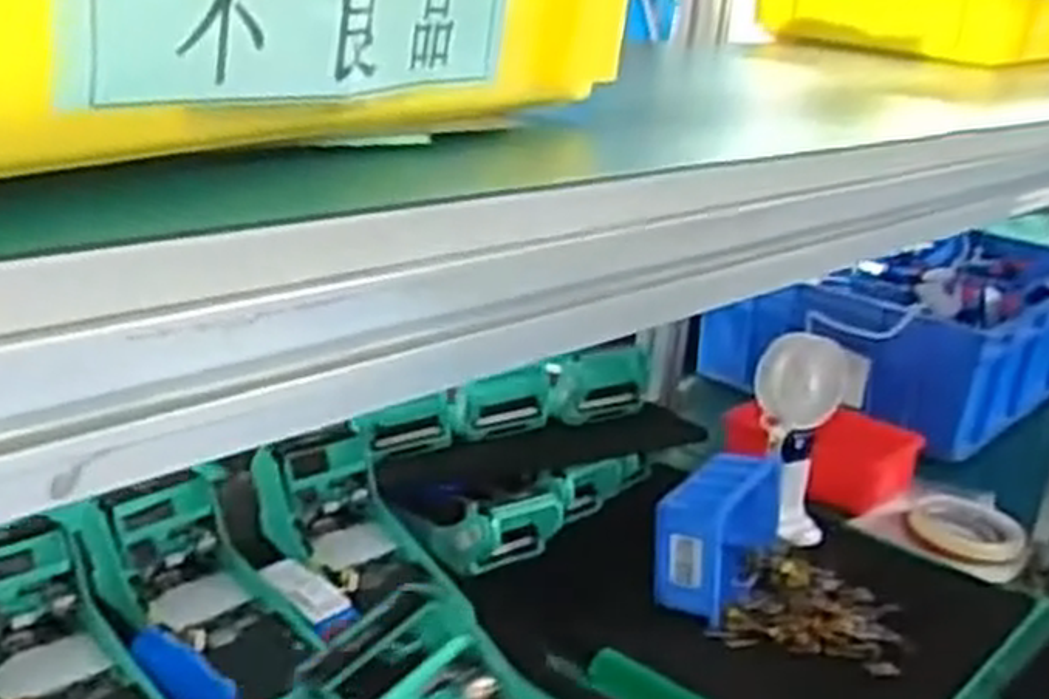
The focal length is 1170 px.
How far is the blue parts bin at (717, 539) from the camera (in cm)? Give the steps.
Endpoints: (716, 454), (716, 626)
Real span ~ 13.7 cm
Apparent span = 626 - 454 = 172 px
Distance = focal length * real span / apparent span = 1170 * 13.7 / 172 = 93.2 cm
